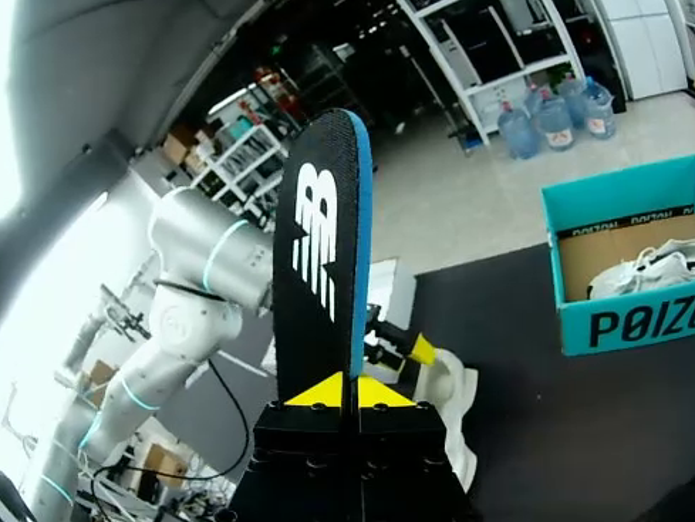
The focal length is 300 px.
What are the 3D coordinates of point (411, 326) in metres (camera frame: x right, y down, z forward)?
(0.150, 0.153, 0.687)

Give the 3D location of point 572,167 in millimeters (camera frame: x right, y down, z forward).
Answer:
(1601, -684, 1641)

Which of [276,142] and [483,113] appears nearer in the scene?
[483,113]

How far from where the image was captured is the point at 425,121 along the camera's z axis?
402.9cm

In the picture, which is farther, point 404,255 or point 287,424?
point 404,255

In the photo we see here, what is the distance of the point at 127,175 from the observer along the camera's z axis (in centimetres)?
396.4

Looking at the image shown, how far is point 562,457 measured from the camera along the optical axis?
0.955ft

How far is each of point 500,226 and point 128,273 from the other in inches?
189.87

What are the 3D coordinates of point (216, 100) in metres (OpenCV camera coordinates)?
(-2.138, -2.627, 4.087)

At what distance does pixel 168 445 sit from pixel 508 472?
322.2cm

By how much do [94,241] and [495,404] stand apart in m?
5.138

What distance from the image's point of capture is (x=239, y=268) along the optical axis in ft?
1.031

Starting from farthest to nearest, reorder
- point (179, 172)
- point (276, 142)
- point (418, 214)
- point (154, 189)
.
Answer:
1. point (179, 172)
2. point (154, 189)
3. point (276, 142)
4. point (418, 214)

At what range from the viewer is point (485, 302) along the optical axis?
1.958ft

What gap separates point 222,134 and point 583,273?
4.646 m

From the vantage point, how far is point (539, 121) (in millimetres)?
1764

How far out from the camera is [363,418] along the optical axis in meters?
0.079

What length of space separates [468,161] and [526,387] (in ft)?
8.429

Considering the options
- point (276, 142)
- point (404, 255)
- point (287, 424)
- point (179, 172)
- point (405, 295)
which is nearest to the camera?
point (287, 424)

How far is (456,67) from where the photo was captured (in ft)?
7.351

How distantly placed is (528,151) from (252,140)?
9.866 ft

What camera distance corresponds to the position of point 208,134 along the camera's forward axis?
3965mm

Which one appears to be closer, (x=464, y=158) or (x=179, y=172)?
(x=464, y=158)
